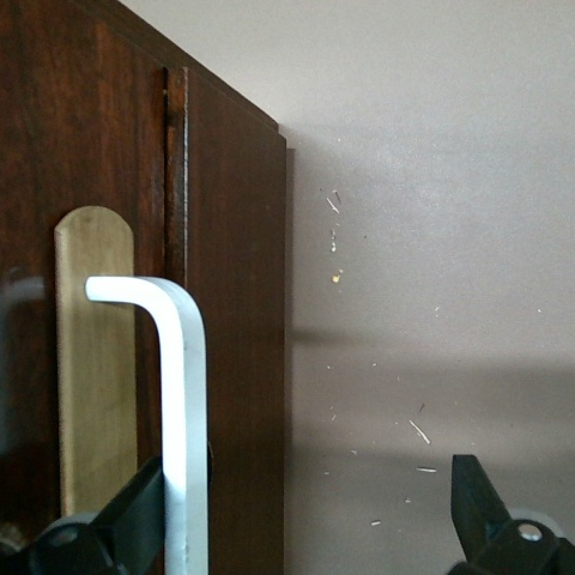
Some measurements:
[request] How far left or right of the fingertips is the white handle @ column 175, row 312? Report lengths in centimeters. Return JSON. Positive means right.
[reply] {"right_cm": -3.8}
